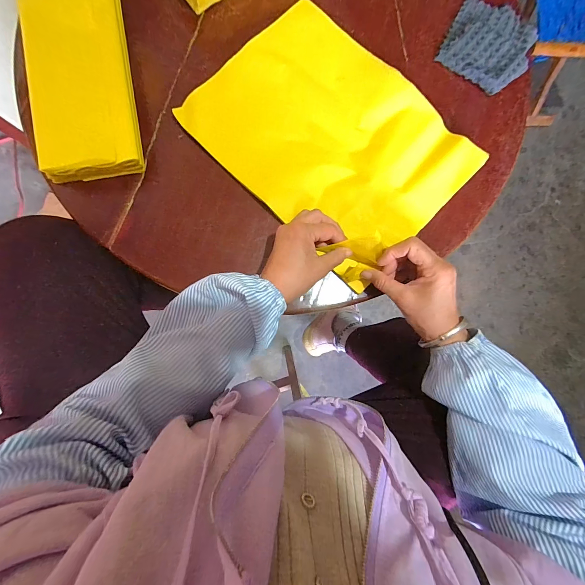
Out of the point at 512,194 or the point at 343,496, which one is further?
the point at 512,194

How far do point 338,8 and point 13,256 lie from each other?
0.565 metres

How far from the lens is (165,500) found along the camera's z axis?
170 millimetres

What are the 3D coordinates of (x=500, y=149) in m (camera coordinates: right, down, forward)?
(0.317, -0.218, 0.432)

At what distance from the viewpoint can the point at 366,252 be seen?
372 millimetres

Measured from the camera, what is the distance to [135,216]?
392mm

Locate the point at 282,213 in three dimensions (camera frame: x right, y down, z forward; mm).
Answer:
(-13, -109, 388)

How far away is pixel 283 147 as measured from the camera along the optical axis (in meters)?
0.394

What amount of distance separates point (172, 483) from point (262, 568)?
0.068 m

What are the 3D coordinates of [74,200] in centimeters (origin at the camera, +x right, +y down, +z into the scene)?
(-30.2, -12.8, 39.6)

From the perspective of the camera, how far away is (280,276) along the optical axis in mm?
326

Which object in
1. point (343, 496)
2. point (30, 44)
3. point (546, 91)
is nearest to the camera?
point (343, 496)

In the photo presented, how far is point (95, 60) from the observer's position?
35.7 centimetres

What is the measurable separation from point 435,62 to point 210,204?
0.404 meters

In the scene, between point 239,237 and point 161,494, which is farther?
point 239,237

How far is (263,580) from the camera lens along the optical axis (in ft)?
0.504

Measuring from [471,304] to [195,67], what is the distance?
975mm

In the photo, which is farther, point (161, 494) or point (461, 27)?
point (461, 27)

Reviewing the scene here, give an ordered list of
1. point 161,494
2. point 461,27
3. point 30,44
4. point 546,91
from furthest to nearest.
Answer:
point 546,91 → point 461,27 → point 30,44 → point 161,494

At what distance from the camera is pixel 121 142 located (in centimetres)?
35.1

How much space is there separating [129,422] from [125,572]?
0.380ft

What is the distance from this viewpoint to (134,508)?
16.0 centimetres

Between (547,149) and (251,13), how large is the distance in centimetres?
114.0
